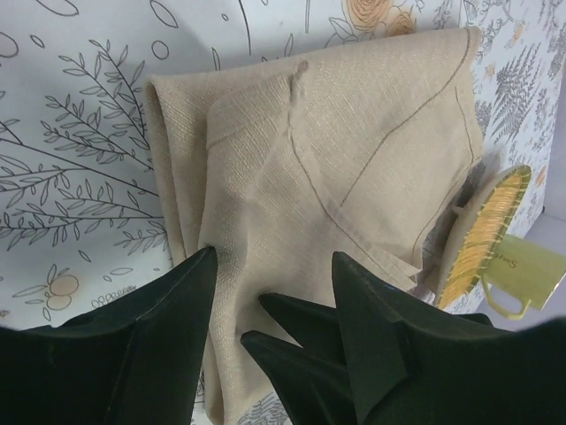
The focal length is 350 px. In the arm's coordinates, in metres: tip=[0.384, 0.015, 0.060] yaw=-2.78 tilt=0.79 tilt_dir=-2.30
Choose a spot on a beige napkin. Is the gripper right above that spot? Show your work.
Beige napkin: at (292, 161)
Spot straight below the gripper: (250, 242)
Gap right in the image ≈ 0.032 m
Gap up in the image ≈ 0.028 m
Image right, in the arm's axes = (cos(yaw), sin(yaw)) = (cos(-2.78), sin(-2.78)) = (-0.935, -0.354)
Image up, in the arm's axes = (-sin(yaw), cos(yaw)) = (0.354, -0.935)
Move = gap right × image right + gap up × image up = 0.032 × (-0.935, -0.354) + 0.028 × (0.354, -0.935) = (-0.020, -0.038) m
Target = tip + move = (0.384, 0.015) + (-0.020, -0.038) = (0.364, -0.023) m
Distance to move = √((-0.020)² + (-0.038)²) = 0.043 m
Lined up (within 0.02 m)? 0.043 ≥ 0.02, so no
